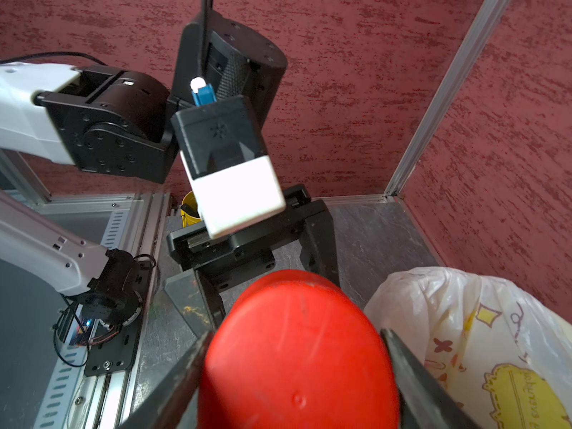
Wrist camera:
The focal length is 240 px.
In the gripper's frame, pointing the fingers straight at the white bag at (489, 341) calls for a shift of 21 centimetres to the right and 15 centimetres down.
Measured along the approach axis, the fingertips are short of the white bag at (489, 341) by 11 centimetres.
